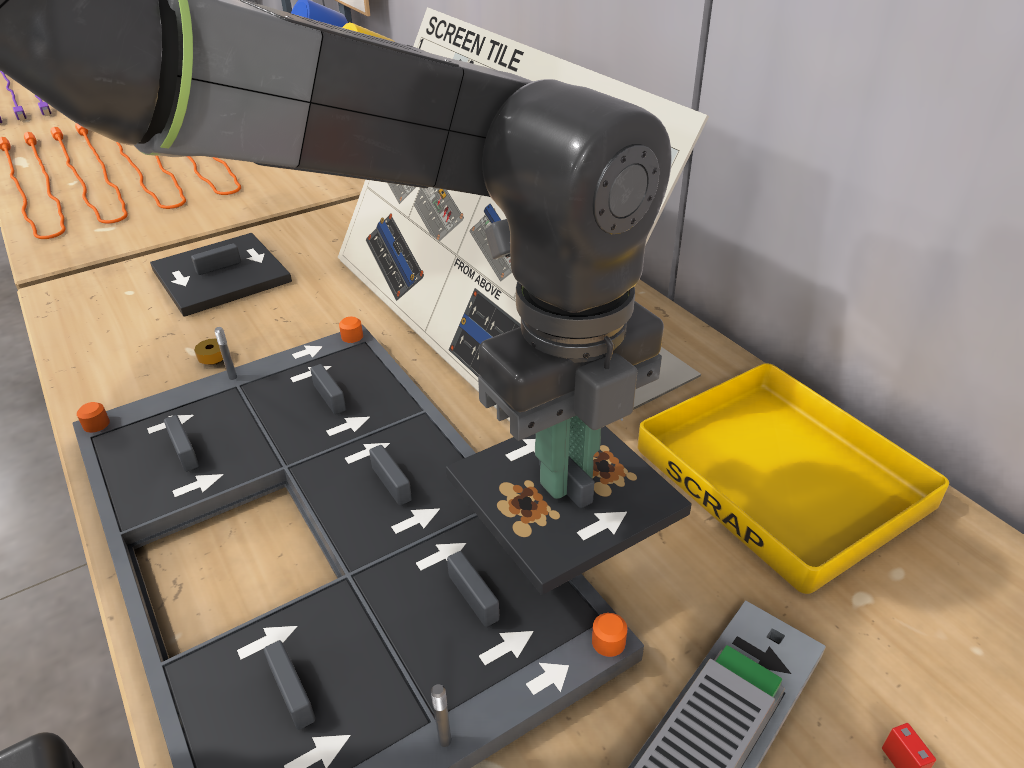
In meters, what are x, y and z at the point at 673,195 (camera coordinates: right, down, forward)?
(0.171, -0.200, 0.831)

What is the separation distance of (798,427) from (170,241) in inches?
31.06

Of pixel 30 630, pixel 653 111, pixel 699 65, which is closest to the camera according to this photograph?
pixel 653 111

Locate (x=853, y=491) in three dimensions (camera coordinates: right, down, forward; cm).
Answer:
(27.8, 8.8, 63.8)

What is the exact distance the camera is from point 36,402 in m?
2.06

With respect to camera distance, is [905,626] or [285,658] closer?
[285,658]

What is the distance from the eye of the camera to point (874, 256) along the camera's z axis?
64.7 cm

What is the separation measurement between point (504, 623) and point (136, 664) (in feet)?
0.82

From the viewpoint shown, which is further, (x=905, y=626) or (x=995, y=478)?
(x=995, y=478)

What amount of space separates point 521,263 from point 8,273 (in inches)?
107.71

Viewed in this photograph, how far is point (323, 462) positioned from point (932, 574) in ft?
1.57

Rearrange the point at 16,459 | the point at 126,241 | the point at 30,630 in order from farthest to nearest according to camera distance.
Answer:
the point at 16,459, the point at 30,630, the point at 126,241

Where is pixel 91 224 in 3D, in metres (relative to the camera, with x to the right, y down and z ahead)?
(-0.561, -0.213, 1.045)

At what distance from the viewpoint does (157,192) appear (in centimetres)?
112.1

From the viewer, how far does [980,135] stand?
0.54 m

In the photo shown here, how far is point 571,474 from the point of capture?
0.54m

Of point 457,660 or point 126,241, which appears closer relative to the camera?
point 457,660

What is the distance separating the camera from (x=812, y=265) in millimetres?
708

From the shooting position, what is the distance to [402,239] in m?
0.86

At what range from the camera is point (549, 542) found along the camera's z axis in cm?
52.0

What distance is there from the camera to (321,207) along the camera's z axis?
3.575ft

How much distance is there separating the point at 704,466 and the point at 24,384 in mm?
2074

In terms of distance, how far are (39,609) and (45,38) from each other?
1.60 metres
